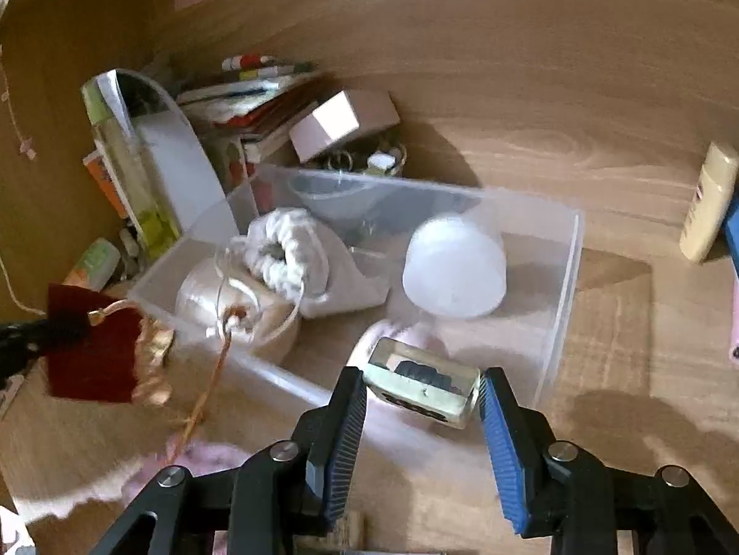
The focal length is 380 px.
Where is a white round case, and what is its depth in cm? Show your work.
Pixel: (452, 266)
Edge pixels: (454, 215), (454, 320)
Size in pixels = 320 - 215 = 105 px
Actual size: about 6.8 cm
Depth = focal length * actual size / size in pixels = 380 * 6.8 / 105 = 24.6 cm
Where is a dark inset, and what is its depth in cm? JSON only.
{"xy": [411, 371], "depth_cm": 11.8}
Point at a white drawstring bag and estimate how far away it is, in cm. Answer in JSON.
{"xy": [302, 259], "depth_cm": 21.3}
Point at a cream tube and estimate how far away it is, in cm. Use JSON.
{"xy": [707, 202], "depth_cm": 22.7}
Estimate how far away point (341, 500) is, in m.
0.073
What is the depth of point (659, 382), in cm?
20.2
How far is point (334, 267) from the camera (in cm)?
23.1
